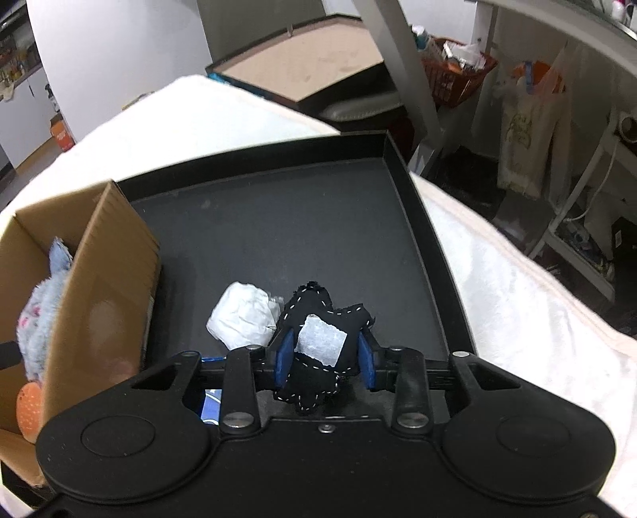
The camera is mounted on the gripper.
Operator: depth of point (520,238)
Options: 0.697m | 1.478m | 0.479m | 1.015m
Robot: 0.697m
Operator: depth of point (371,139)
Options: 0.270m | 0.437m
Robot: 0.270m
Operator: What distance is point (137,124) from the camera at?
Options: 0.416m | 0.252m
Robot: 0.416m
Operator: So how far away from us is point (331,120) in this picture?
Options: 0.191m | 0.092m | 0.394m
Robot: 0.394m
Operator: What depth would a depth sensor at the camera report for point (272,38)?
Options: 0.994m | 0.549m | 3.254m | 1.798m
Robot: 0.549m
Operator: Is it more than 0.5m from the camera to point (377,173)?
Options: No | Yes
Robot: No
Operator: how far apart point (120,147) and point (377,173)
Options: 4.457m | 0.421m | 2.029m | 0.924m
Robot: 0.421m
